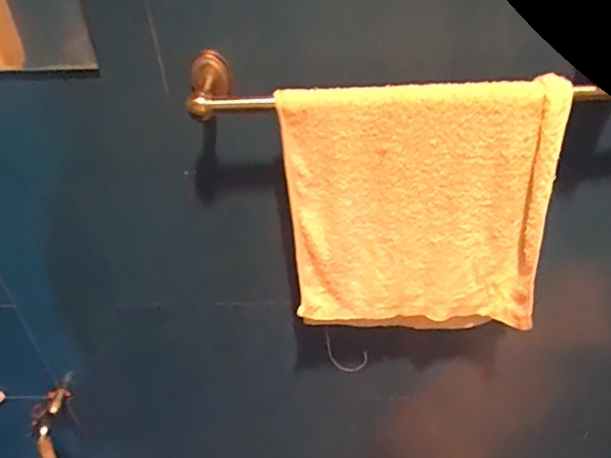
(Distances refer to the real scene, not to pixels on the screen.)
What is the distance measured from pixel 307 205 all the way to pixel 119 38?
1.036 ft

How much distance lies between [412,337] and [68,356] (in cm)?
66.0

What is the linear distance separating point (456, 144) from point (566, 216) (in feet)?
0.85

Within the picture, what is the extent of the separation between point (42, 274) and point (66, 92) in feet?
1.45

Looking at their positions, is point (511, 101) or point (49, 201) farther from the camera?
point (49, 201)

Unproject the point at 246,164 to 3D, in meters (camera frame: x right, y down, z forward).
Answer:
(-0.078, -0.085, 0.740)

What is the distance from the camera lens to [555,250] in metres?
0.79

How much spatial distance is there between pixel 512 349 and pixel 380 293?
33.9cm

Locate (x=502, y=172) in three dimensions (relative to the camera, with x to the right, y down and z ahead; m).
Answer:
(0.219, -0.063, 0.619)

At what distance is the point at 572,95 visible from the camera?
55.9 cm

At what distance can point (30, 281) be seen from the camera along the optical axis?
3.426 feet

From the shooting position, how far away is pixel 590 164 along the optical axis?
69.6 cm

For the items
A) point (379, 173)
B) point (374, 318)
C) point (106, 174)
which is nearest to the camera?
point (379, 173)

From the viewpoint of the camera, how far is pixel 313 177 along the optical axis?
634mm

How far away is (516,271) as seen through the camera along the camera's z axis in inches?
28.18

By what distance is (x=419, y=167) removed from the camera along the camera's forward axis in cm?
61.4

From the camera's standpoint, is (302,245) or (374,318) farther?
(374,318)

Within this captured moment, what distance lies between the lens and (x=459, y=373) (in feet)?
3.24

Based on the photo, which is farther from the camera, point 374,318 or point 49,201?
point 49,201

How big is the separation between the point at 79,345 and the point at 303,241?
625mm

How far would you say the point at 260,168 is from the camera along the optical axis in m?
0.75

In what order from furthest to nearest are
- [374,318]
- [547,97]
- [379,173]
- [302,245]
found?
[374,318] > [302,245] > [379,173] > [547,97]

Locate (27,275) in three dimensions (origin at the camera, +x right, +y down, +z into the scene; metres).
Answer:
(-0.519, 0.088, 1.042)
